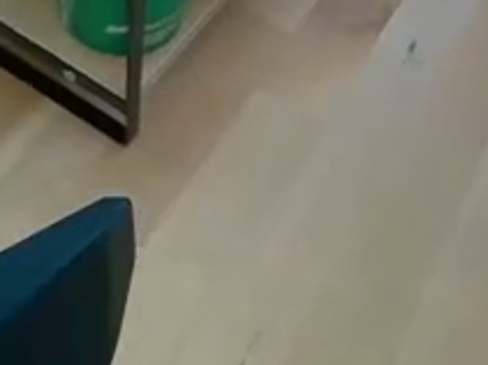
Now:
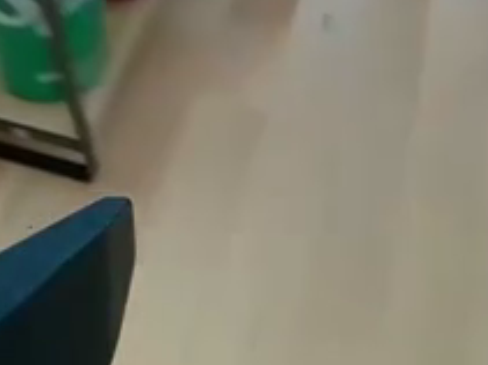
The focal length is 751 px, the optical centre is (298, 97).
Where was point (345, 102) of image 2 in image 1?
[408, 140]
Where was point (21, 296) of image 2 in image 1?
on the gripper
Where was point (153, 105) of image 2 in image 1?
[211, 84]
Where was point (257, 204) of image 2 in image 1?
[288, 220]
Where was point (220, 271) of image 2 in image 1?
[231, 280]
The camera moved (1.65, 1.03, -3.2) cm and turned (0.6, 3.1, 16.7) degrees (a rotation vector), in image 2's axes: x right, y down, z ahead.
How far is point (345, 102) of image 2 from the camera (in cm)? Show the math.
In image 1: (408, 140)
Lens distortion: small
With the camera's turn undone = (408, 140) rotated by (-0.6, -3.1, -16.7) degrees = (376, 120)
Shift in x = 376 − 345 = 31 px
Pixels from centre = 376 − 298 = 78 px
Depth = (focal length × move right − pixels from centre × move ahead) / shift = (751 × 1.65 − 78 × (-3.2)) / 31 = (1239.15 − (-249.6)) / 31 = 1488.75 / 31 = 48.0 cm
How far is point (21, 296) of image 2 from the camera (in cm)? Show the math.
In image 1: it moves with the camera, so can't triangulate
Depth ≈ 7.4 cm
